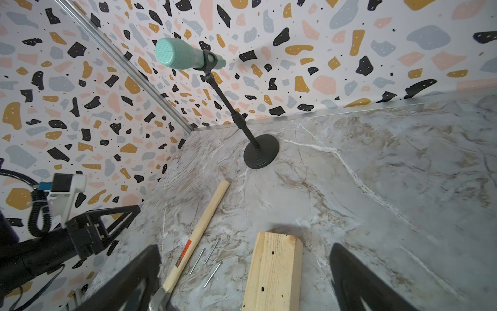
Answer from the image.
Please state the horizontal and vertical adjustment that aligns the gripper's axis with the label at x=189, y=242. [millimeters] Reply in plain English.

To line the gripper up with the label at x=189, y=242 in its own frame, it should move 146 mm to the left and 302 mm down.

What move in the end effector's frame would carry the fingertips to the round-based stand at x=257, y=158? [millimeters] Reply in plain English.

In the end effector's own frame, reaching the round-based stand at x=257, y=158 takes a move of 34 mm to the right, 144 mm down and 381 mm forward.

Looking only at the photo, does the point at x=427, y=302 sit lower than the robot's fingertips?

Yes.

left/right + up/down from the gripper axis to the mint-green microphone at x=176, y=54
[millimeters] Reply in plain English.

To line the gripper up with the mint-green microphone at x=176, y=54 in its own frame, it should move 110 mm to the left and 96 mm up.

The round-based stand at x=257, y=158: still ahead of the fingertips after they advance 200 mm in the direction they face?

yes

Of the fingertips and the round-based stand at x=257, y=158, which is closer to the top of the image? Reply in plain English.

The round-based stand at x=257, y=158 is nearer the top of the image than the fingertips.

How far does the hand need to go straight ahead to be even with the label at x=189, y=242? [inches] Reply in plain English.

In the gripper's forward direction, the gap from the tips to the label at x=189, y=242 measures 9.6 in.

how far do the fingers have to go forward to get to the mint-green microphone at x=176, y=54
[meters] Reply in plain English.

Only counting the approach direction, the mint-green microphone at x=176, y=54 is forward of the fingertip plane by 0.249 m.

